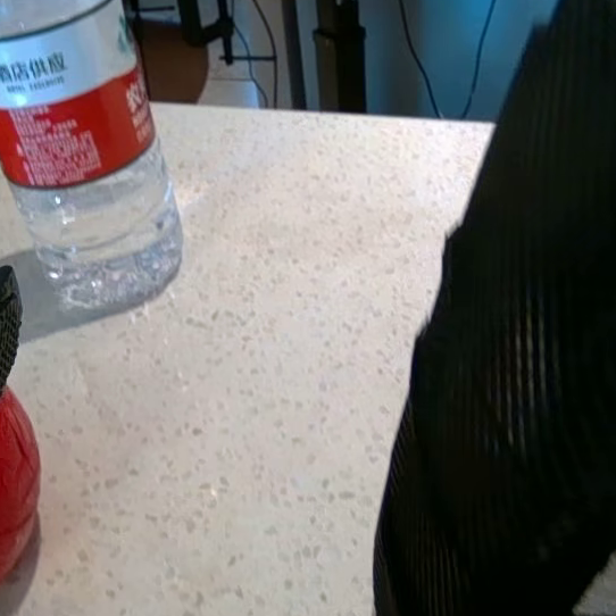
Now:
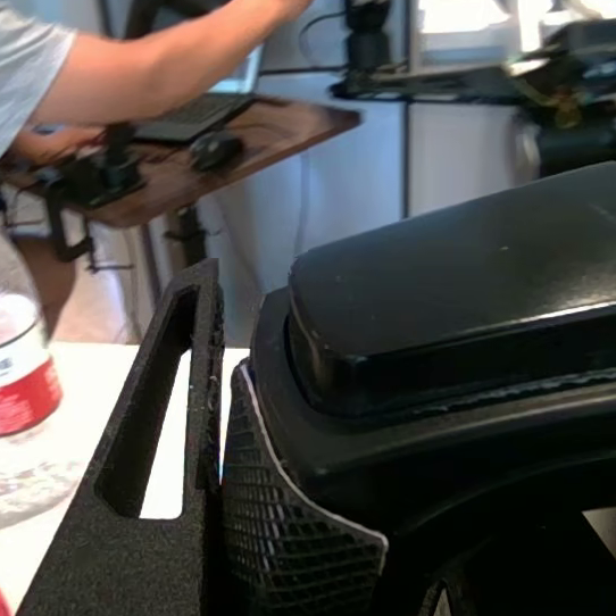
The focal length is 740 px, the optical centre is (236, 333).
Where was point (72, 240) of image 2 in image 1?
[205, 20]
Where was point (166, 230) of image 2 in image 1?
[318, 25]
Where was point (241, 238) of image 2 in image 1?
[405, 49]
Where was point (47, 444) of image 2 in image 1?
[127, 216]
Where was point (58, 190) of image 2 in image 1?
out of view
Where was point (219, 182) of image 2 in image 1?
out of view
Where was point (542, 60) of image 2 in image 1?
out of view
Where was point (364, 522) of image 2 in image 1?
on the gripper
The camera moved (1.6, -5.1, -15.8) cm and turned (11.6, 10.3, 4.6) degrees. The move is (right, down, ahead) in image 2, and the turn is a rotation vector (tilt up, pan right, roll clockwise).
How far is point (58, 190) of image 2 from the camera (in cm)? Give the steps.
Same point in image 1: out of view, so can't triangulate
Depth by eye ≈ 105.5 cm
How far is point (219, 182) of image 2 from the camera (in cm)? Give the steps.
Same point in image 1: out of view, so can't triangulate
Depth by eye ≈ 108.7 cm
